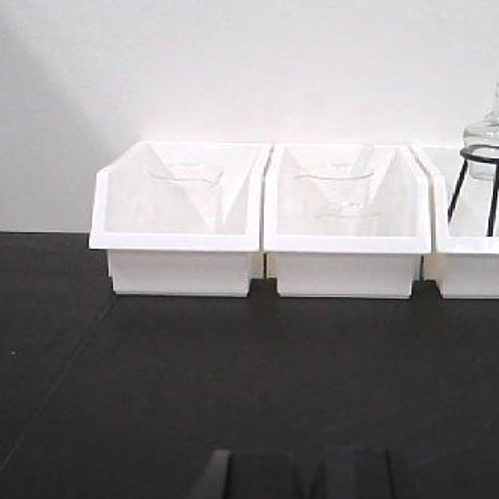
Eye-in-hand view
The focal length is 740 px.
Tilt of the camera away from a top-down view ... 73 deg
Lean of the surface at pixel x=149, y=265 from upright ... 11 deg
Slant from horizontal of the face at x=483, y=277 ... 79 deg
